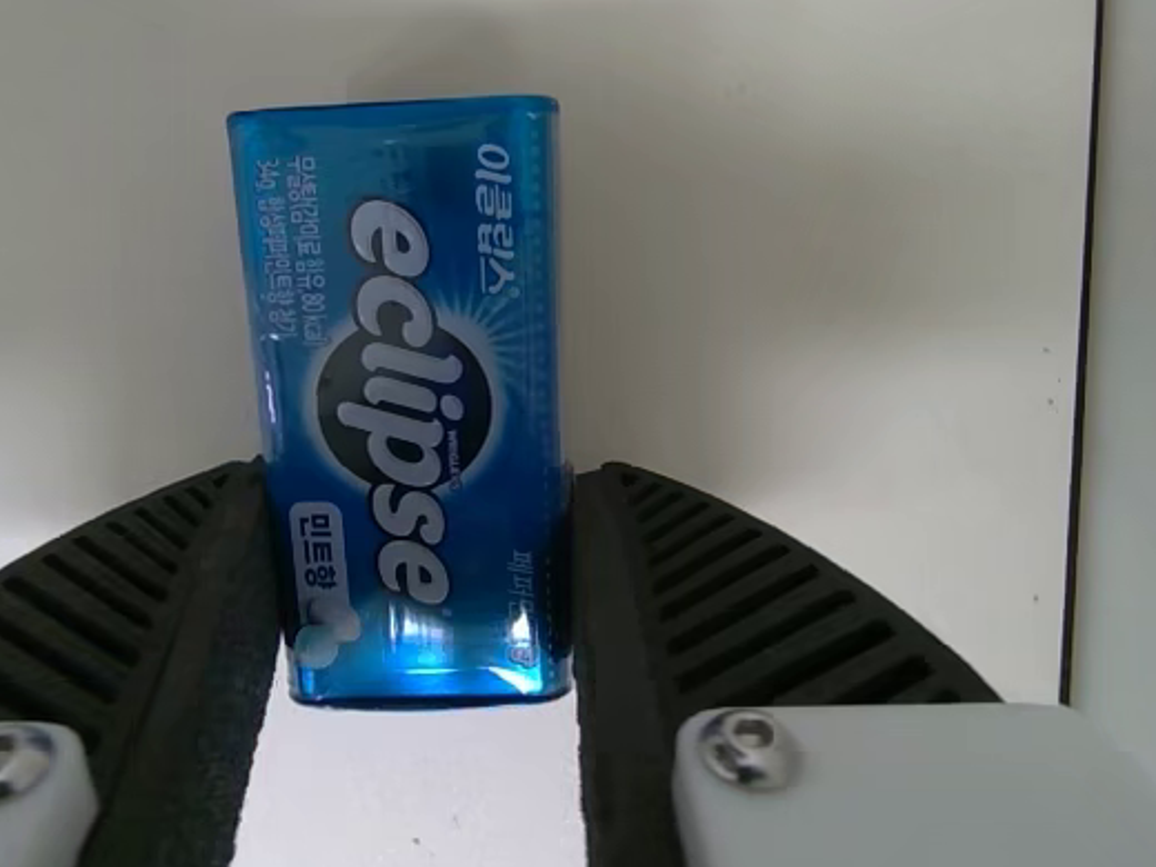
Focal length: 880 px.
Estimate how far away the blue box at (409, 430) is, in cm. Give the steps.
Actual size ≈ 7.1 cm
Edges: (392, 102), (424, 704)
Size in the image = √((424 − 392)² + (704 − 102)²) = 603 px
Distance = focal length × actual size ÷ size in the image = 880 × 7.1 ÷ 603 = 10.4 cm
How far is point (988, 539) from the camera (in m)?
0.144
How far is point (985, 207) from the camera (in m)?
0.137
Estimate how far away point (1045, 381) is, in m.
0.141
